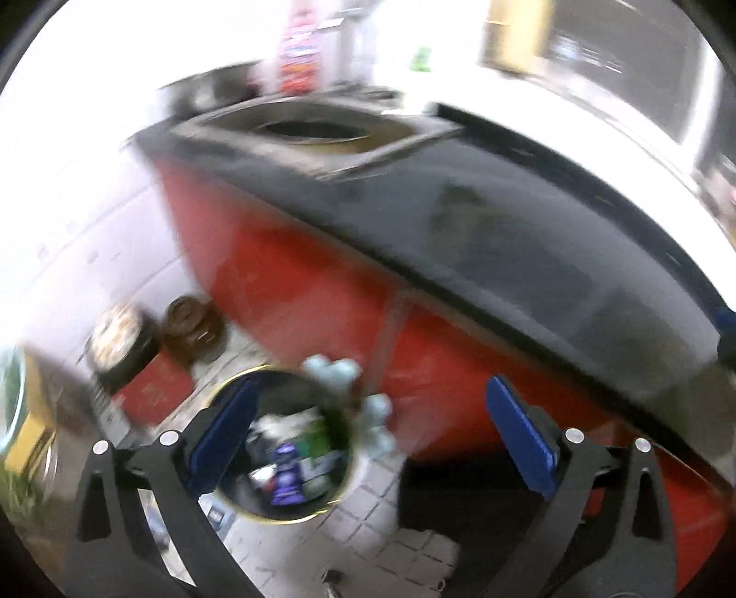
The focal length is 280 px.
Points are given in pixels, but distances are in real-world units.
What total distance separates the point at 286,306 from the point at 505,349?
400mm

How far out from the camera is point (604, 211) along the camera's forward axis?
0.394m

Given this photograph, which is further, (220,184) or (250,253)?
(250,253)

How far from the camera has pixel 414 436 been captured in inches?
21.21

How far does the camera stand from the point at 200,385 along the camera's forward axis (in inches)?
32.99

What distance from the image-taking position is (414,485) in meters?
0.637

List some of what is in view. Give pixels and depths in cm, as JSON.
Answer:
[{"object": "steel sink", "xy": [313, 134], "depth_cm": 51.6}, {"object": "green carton", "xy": [315, 442], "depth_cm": 50.9}, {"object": "black counter", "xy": [505, 239], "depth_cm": 25.3}, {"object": "purple packet", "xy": [285, 483], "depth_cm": 44.3}, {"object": "brown jar", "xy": [193, 331], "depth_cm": 76.9}, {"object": "red box", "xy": [156, 389], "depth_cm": 64.4}]

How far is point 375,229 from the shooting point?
234mm

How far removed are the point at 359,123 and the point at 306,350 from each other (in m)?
0.517

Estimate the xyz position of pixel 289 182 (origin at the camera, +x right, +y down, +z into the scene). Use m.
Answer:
(-0.084, -0.123, 0.274)

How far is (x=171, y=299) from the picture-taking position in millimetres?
859

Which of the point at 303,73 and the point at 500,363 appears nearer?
the point at 500,363

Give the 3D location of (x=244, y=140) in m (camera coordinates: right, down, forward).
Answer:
(-0.181, -0.229, 0.334)

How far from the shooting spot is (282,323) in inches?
22.69

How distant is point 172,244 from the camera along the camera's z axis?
2.508ft

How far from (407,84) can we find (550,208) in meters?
0.425

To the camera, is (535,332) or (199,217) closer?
(535,332)

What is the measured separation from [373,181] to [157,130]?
598 millimetres
